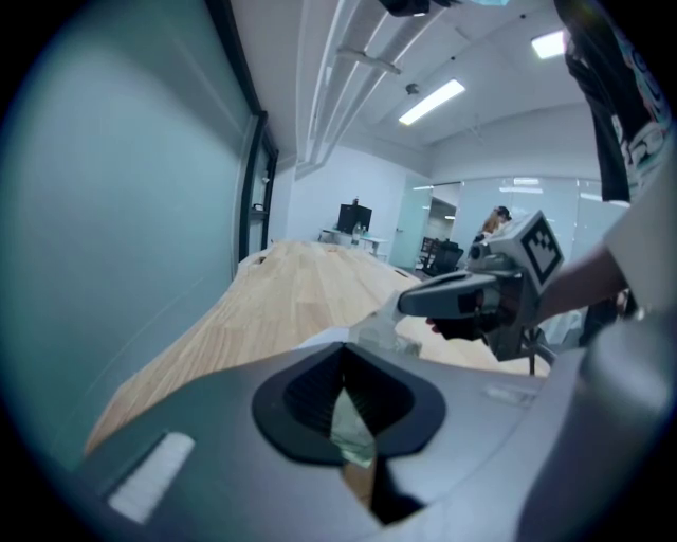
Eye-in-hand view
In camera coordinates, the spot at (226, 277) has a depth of 1.140m.
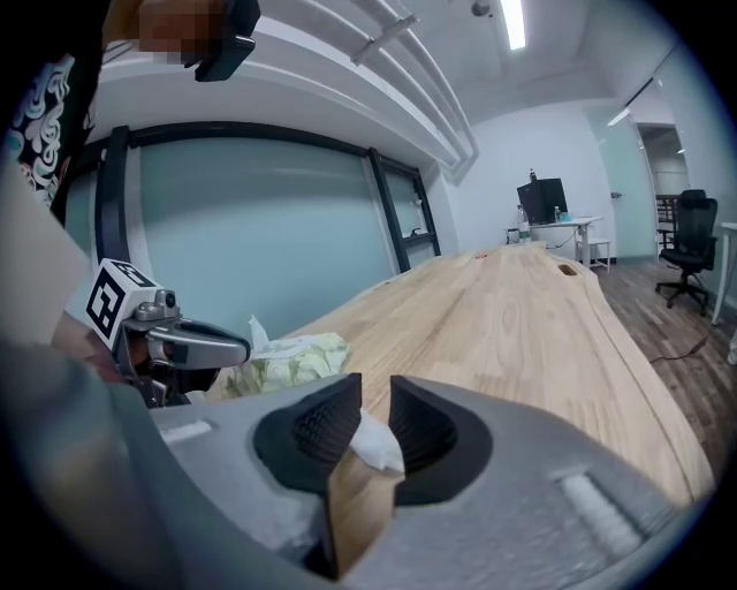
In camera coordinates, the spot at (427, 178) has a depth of 1.988m.
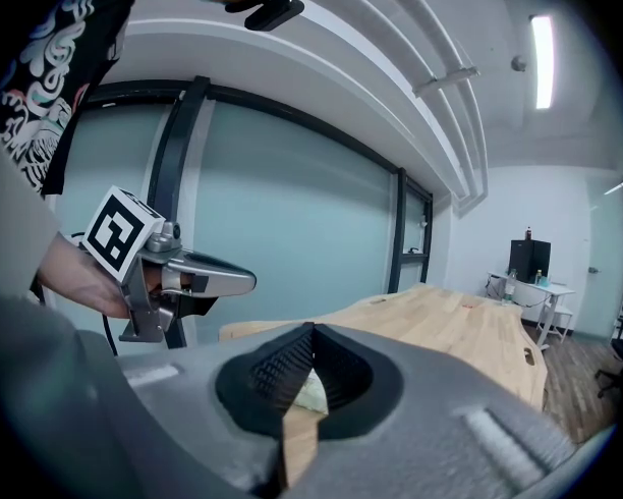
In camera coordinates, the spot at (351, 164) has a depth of 1.082m.
